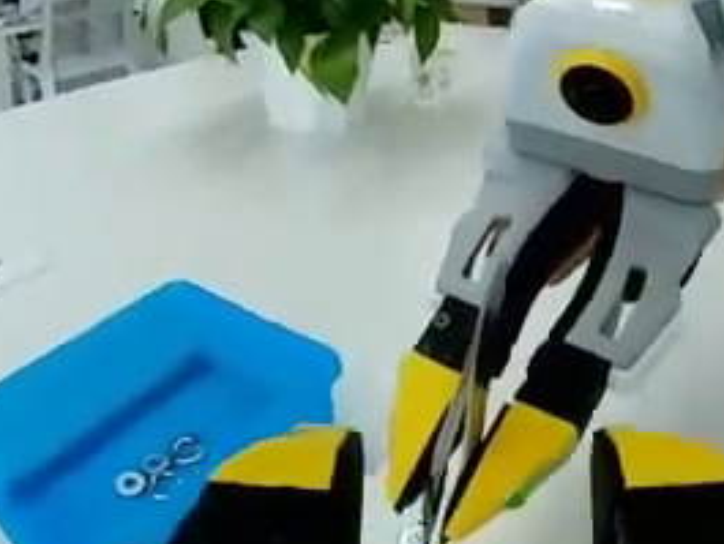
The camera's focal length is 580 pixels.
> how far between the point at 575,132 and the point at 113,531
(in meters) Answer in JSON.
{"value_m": 0.254}
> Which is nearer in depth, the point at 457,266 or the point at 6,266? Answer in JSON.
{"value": "point at 457,266"}
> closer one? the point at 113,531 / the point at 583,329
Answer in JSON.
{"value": "point at 583,329"}
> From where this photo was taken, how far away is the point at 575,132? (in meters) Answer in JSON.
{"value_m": 0.165}
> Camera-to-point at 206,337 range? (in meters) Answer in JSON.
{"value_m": 0.325}
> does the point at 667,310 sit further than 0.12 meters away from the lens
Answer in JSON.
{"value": true}
